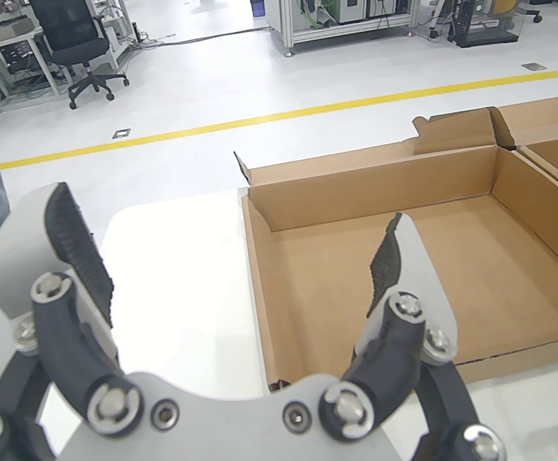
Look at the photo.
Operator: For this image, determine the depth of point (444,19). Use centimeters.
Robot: Roughly 279.1cm.
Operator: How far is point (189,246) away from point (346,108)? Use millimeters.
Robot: Roughly 1908mm.
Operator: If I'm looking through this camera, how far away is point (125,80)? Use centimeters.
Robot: Roughly 270.0cm.
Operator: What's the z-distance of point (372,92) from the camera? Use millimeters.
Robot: Roughly 2164mm.
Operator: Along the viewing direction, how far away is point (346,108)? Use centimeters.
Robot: Roughly 204.2cm.
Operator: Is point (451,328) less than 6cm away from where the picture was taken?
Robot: No.
